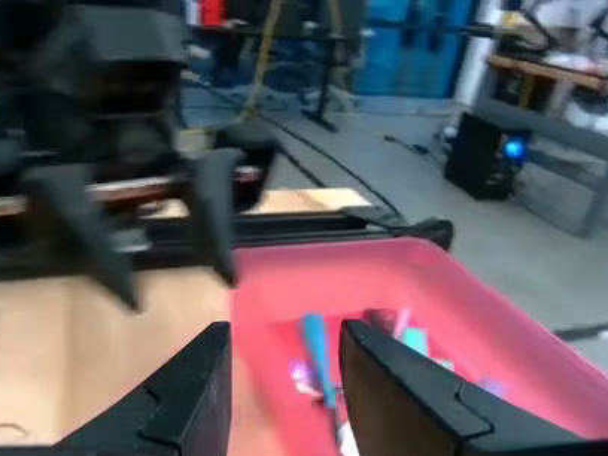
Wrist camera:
Is the light blue handle at x=313, y=321 on the left or right of the gripper as seen in the photo? right
Along the approach axis only, how far from the fingertips to the light blue handle at x=313, y=321? 28 cm
